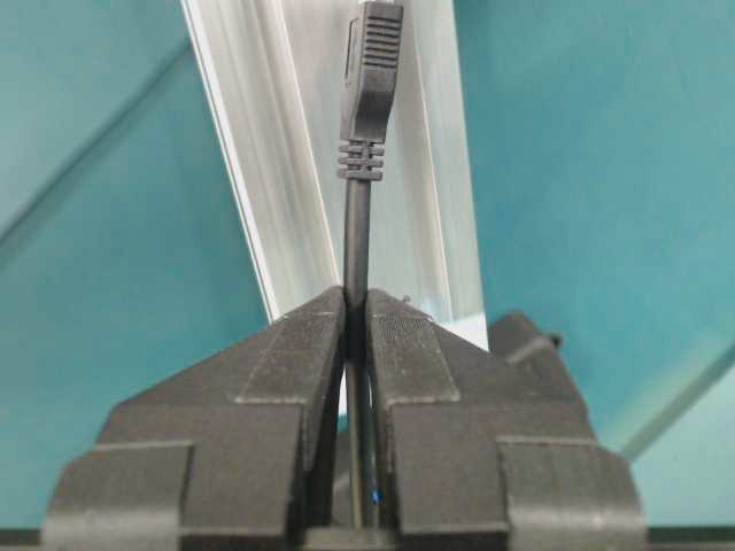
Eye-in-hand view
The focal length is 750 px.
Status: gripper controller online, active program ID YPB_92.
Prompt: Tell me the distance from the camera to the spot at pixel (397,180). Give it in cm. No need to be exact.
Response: around 18 cm

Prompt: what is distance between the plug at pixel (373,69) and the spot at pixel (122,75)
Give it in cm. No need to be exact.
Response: around 8 cm

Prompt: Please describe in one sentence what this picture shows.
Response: Two dark gripper jaws hold a black cable with a connector at its end, above a silver metal bar and a teal surface.

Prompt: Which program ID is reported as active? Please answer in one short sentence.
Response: The active program ID is YPB_92.

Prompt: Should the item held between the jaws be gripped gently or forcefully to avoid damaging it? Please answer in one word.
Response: Gently

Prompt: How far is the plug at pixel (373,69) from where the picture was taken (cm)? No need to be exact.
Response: around 14 cm

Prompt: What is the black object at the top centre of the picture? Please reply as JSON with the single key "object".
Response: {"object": "cable connector"}

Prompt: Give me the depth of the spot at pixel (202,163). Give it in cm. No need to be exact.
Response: around 20 cm

